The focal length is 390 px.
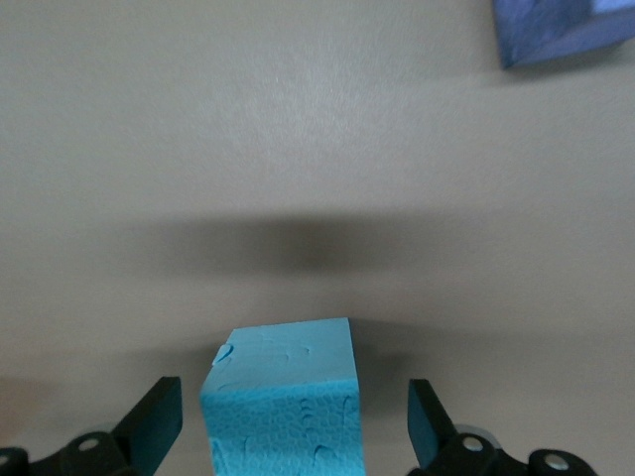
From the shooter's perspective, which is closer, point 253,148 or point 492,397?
point 253,148

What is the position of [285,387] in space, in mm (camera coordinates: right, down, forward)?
(-13, 52, 139)

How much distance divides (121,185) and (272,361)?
0.109 m

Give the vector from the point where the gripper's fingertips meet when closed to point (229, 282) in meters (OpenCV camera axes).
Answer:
(-0.035, -0.042, 0.027)

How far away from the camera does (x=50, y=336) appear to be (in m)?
0.195

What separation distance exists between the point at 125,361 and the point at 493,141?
0.703 ft

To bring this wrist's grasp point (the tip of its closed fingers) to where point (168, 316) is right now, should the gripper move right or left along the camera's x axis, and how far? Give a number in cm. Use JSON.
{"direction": "left", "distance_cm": 6.7}

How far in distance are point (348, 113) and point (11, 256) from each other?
17.8cm

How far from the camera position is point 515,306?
0.196 metres

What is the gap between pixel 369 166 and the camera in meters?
0.182

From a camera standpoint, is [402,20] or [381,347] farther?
[381,347]

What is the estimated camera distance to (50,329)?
7.65 inches

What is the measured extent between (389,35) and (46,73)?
0.514 ft

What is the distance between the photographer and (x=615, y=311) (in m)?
0.197

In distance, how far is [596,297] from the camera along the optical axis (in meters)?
0.196

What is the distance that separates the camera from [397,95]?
0.177 meters

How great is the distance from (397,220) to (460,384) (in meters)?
0.095

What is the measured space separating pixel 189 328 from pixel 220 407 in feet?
0.221

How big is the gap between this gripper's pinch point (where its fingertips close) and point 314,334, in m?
0.025

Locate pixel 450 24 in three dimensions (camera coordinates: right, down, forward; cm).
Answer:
(5.9, -9.8, 17.2)

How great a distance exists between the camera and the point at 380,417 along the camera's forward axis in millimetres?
206

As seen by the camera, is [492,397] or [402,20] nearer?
[402,20]

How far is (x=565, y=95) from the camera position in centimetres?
17.8

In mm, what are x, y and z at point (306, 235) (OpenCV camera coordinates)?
(-7, -3, 188)

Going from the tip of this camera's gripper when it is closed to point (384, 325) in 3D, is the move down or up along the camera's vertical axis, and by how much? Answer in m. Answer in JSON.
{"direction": "up", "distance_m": 0.020}
